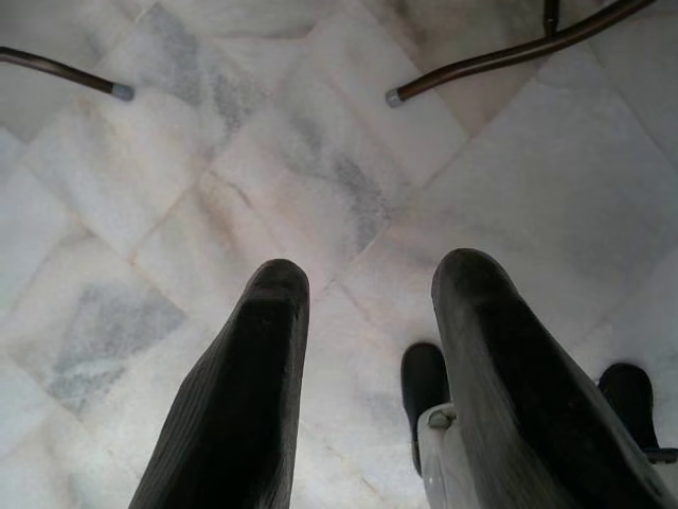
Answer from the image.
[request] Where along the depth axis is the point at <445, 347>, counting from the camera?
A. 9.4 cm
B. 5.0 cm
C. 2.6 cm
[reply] A
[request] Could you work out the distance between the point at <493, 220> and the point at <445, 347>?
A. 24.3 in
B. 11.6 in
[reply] A
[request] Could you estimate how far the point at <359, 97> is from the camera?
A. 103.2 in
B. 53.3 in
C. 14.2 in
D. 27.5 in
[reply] D
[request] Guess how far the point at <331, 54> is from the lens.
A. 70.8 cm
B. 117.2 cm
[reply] A
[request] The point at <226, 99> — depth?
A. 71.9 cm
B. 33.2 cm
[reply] A
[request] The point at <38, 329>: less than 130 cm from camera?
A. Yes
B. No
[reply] A
